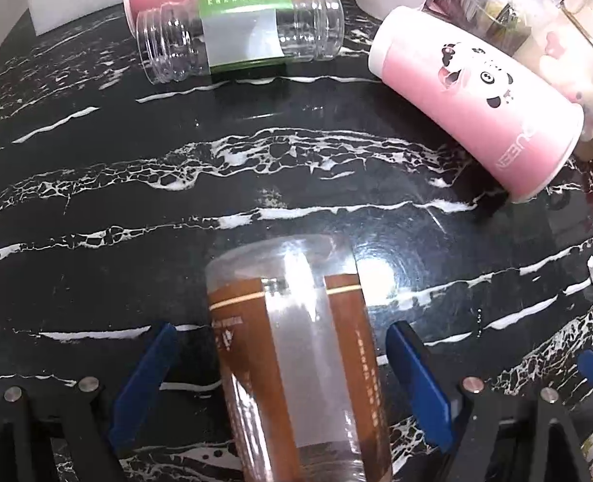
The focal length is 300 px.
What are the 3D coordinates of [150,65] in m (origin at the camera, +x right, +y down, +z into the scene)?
(-0.093, -0.113, 0.151)

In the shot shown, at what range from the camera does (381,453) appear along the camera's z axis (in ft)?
0.26

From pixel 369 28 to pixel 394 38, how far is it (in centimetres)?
10.5

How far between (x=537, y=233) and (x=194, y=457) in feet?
0.91

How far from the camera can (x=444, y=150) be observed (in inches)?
7.42

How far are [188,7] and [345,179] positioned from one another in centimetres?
14.6

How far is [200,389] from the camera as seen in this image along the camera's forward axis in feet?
0.43

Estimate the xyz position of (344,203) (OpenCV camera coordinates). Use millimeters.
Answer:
(27, -21, 167)

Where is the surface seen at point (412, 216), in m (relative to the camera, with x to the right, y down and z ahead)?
(0.070, -0.015, 0.170)

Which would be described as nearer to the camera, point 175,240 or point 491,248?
point 175,240

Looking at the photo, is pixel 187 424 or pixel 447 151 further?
pixel 447 151

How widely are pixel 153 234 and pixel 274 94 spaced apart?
0.394 ft

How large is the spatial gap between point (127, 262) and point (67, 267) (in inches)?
1.69

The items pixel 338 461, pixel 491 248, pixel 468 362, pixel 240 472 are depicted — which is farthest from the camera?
pixel 491 248

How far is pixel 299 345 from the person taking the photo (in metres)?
0.08

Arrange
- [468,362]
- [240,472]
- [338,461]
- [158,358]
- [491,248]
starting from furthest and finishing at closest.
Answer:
[491,248] → [468,362] → [240,472] → [158,358] → [338,461]

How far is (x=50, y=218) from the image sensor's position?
145 millimetres

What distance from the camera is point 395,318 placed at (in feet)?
0.50

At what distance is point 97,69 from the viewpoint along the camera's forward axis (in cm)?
18.1

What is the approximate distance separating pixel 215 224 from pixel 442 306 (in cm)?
13.7

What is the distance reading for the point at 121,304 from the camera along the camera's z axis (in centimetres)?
13.8

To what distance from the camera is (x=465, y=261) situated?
16.6cm

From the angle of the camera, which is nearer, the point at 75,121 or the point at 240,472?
the point at 240,472
